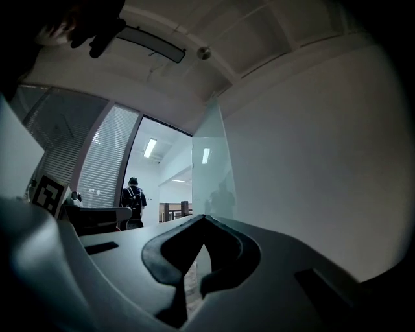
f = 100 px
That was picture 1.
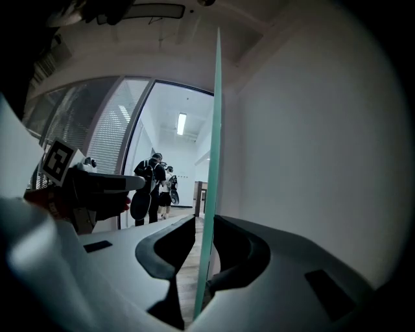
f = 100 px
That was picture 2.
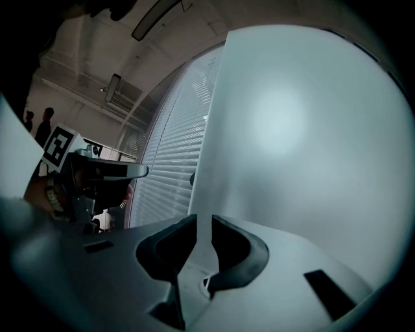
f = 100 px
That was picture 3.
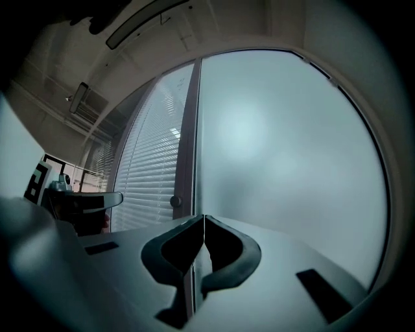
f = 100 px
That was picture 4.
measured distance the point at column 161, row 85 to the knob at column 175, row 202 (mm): 878
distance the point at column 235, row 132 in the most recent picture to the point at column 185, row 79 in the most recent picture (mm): 561
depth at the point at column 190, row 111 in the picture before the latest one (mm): 359
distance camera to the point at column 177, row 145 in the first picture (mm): 3505
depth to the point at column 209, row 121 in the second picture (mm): 3220
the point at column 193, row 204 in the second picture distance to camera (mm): 4379
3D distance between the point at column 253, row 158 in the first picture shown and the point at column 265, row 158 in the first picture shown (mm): 151
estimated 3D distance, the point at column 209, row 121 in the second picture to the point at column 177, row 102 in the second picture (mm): 1259
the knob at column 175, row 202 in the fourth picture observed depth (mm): 242
